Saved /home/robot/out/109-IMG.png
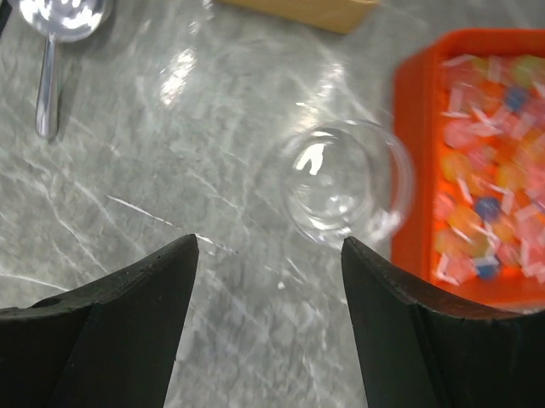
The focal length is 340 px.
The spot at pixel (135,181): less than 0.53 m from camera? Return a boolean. True
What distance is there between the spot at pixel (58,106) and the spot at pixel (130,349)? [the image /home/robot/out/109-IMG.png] Straight-line distance, the spot at pixel (58,106) to the spot at pixel (130,349): 0.219 m.
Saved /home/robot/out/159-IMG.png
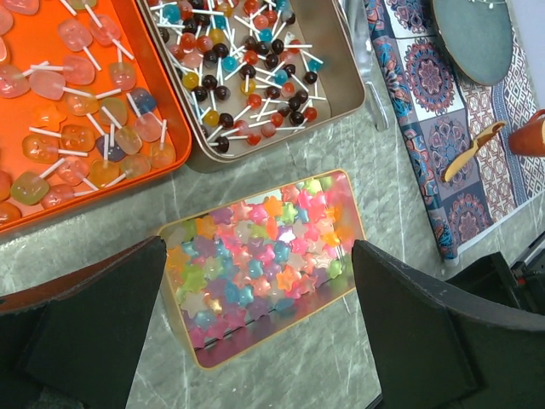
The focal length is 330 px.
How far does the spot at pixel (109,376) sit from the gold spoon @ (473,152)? Going straight from the gold spoon @ (473,152) to the spot at pixel (109,376) covers 0.564 m.
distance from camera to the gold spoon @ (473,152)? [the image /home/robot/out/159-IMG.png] From where the picture was taken, the gold spoon @ (473,152) is about 0.511 m away.
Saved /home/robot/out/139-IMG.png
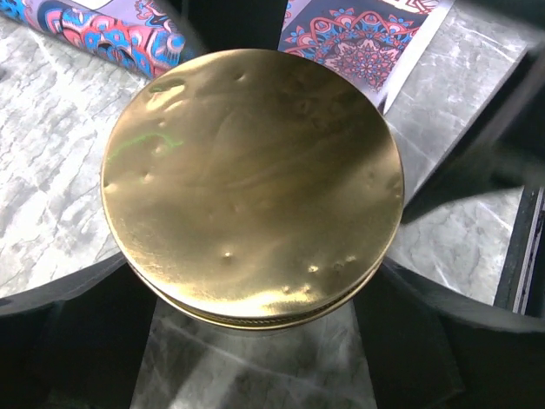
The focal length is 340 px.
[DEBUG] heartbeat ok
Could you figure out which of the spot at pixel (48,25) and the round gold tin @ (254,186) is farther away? Of the spot at pixel (48,25) and the round gold tin @ (254,186), the one with the larger depth is the spot at pixel (48,25).
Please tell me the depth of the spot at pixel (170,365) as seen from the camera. The camera sees the spot at pixel (170,365) at a depth of 0.134 m.
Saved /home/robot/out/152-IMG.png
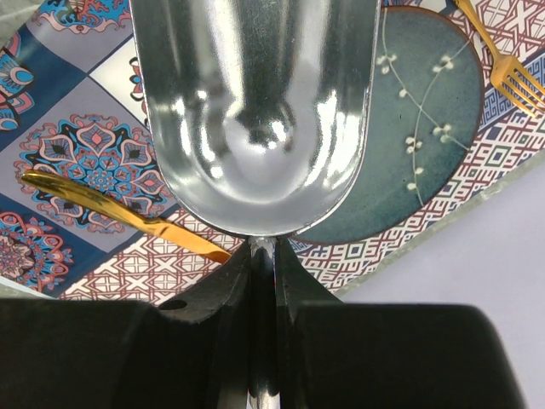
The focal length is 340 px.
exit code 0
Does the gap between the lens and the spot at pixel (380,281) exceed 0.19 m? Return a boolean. True
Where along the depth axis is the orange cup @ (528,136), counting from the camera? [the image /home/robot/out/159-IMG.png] The range from the camera to the orange cup @ (528,136) is 0.542 m.
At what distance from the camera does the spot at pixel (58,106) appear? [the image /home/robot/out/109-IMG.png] In camera coordinates, the spot at pixel (58,106) has a depth of 0.235 m.
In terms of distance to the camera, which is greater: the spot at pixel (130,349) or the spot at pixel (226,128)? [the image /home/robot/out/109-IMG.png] Checking the spot at pixel (130,349) against the spot at pixel (226,128), the farther from the camera turns out to be the spot at pixel (226,128).
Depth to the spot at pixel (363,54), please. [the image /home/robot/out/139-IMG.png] From where the picture was taken, the spot at pixel (363,54) is about 0.210 m away.
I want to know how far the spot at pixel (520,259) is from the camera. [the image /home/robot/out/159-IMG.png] The camera depth at the spot at pixel (520,259) is 0.568 m.
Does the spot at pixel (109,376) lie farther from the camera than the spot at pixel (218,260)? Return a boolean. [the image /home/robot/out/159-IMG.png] False
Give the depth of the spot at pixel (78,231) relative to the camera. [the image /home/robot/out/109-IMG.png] Relative to the camera, the spot at pixel (78,231) sits at a depth of 0.247 m.
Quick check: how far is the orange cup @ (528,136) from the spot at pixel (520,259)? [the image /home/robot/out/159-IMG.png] Taking depth into account, the orange cup @ (528,136) and the spot at pixel (520,259) are 0.208 m apart.
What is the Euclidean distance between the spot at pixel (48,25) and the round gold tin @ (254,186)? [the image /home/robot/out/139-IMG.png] Measured in 3D, the distance from the spot at pixel (48,25) to the round gold tin @ (254,186) is 0.197 m.
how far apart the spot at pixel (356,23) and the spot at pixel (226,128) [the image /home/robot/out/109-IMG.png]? The vector from the spot at pixel (356,23) to the spot at pixel (226,128) has a length of 0.118 m.
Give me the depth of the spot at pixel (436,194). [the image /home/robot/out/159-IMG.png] The camera sees the spot at pixel (436,194) at a depth of 0.438 m.
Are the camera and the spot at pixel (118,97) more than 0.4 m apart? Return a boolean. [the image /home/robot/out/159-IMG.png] False
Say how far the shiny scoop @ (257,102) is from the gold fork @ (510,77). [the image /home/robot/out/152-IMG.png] The direct distance between the shiny scoop @ (257,102) and the gold fork @ (510,77) works out to 0.301 m.
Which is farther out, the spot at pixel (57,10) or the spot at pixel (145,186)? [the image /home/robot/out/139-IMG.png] In terms of distance to the camera, between the spot at pixel (57,10) and the spot at pixel (145,186) the larger belongs to the spot at pixel (57,10).
